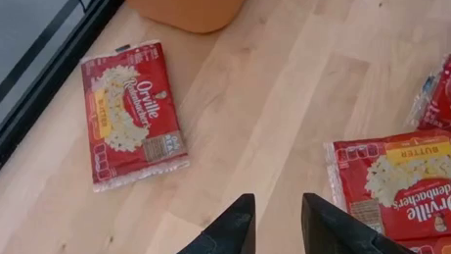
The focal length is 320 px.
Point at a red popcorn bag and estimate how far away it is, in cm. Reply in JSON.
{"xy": [135, 137], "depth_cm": 34.5}
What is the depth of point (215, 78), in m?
0.381
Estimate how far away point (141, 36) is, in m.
0.415
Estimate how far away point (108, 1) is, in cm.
42.2
